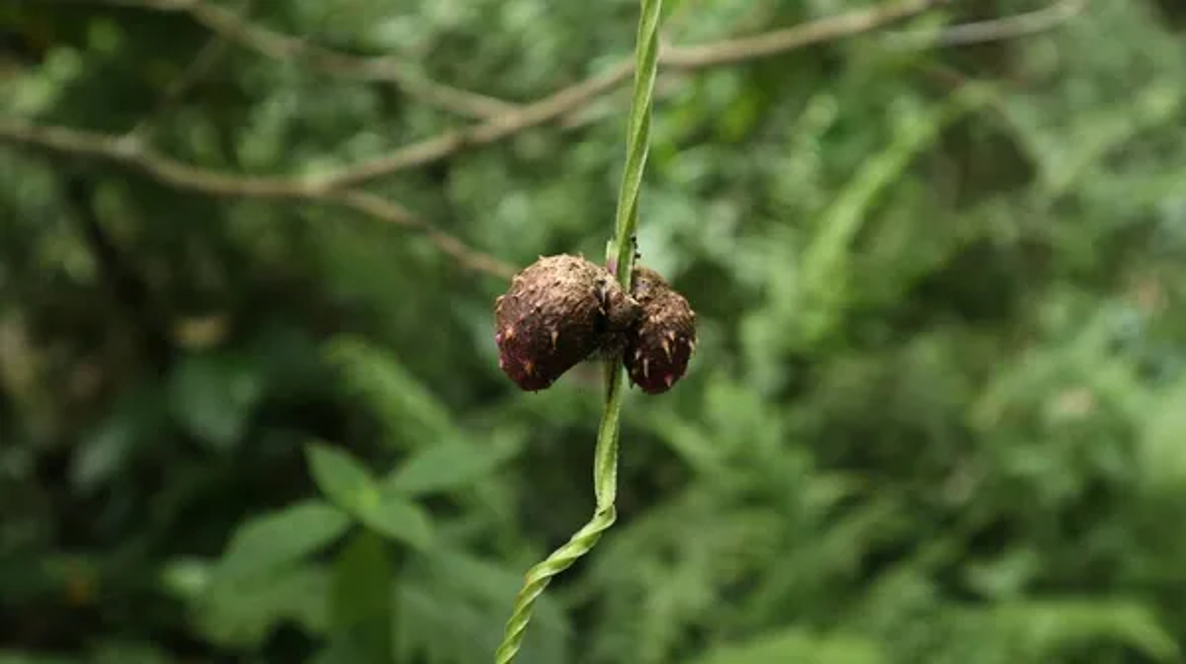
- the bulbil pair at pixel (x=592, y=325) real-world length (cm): 4
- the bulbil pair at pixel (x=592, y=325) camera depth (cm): 40
